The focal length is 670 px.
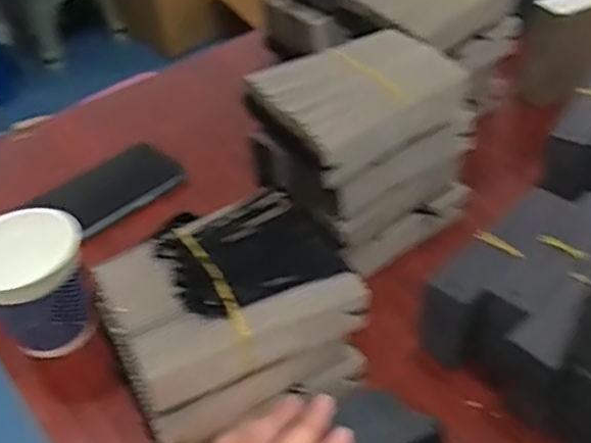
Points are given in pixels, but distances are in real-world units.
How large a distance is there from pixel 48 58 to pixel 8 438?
1290 millimetres

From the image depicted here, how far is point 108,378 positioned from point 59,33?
2085 mm

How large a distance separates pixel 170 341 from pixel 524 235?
0.772 feet

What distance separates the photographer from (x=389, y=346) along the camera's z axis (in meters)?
0.467

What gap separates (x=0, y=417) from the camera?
1.616 m

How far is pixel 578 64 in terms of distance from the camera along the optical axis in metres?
0.675

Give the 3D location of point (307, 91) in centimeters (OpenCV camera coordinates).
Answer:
(0.8, -8.9, 45.5)

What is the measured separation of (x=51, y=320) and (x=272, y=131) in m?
0.198

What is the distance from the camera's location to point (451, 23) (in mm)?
556

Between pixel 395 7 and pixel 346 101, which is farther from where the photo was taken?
pixel 395 7

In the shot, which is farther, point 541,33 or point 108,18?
point 108,18

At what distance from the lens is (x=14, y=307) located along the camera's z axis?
1.447 ft

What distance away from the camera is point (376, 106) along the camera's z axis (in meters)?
0.439

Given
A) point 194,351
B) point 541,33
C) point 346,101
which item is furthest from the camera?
point 541,33

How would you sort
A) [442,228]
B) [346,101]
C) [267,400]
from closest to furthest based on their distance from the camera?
1. [267,400]
2. [346,101]
3. [442,228]

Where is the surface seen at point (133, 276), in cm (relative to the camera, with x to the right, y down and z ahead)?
(-9.3, 3.1, 38.8)

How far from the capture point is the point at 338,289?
376 millimetres

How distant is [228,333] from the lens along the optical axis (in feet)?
1.183

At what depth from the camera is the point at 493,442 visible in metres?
0.413

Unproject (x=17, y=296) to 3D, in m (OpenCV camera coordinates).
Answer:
(-0.174, 0.047, 0.428)

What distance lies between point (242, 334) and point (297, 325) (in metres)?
0.032

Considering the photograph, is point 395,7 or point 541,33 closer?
point 395,7

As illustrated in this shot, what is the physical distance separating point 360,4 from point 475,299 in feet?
1.005
